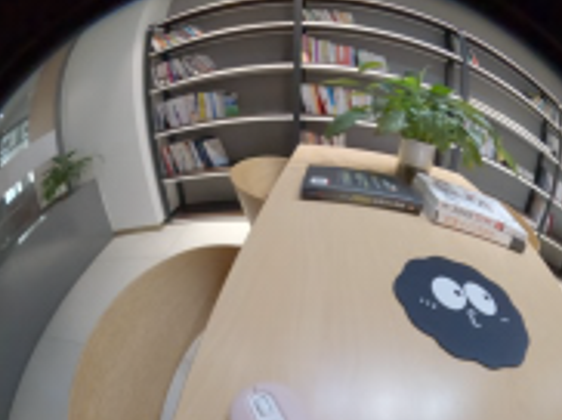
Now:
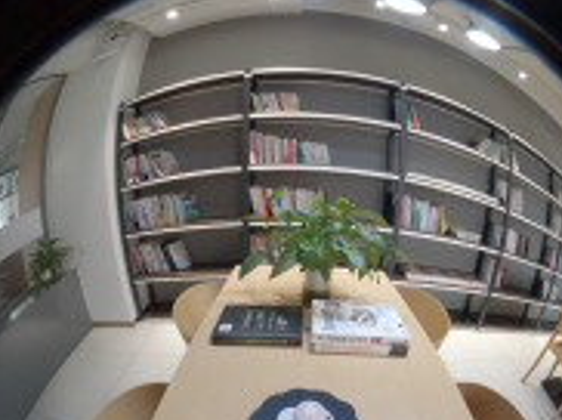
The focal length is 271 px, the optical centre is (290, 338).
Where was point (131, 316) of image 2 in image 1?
[158, 219]
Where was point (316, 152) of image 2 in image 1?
[374, 62]
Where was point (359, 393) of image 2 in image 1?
[502, 278]
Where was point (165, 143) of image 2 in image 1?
[200, 49]
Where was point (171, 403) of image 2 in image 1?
[256, 261]
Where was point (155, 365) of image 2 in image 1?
hidden
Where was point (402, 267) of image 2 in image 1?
hidden
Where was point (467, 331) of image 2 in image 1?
hidden
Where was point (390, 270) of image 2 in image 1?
hidden
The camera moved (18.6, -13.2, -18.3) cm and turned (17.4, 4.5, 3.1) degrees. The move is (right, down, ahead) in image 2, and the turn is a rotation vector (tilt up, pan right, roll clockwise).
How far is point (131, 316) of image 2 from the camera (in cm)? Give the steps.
Same point in image 1: (158, 219)
Lens distortion: too large to triangulate
Depth ≈ 226.2 cm
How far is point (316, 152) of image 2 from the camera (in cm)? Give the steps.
Same point in image 1: (374, 62)
Lens distortion: too large to triangulate
Depth ≈ 167.4 cm
